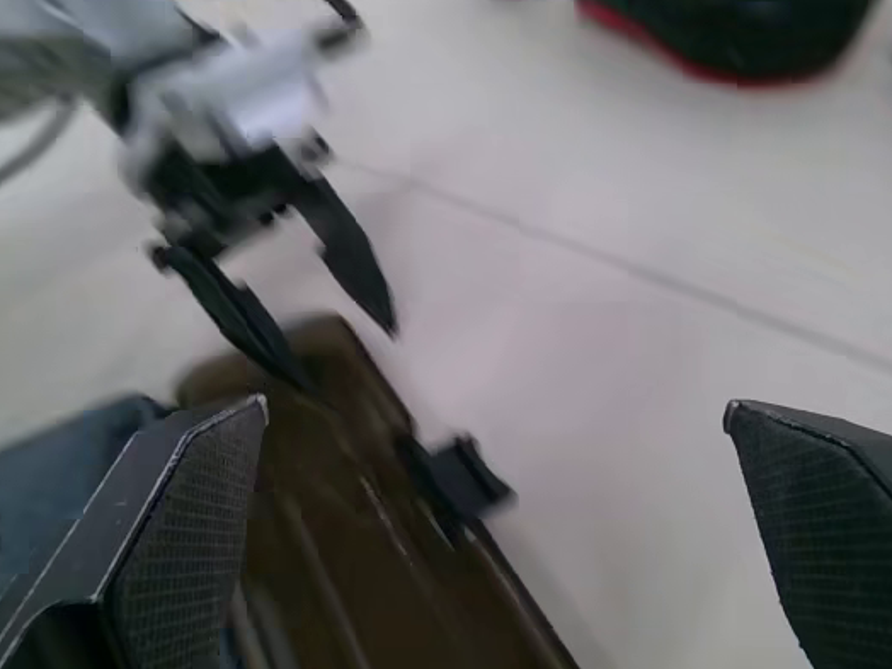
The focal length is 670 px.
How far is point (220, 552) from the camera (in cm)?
8.3
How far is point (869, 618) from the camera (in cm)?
6.9
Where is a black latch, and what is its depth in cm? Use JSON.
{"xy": [453, 477], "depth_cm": 25.2}
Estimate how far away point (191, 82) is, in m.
0.22
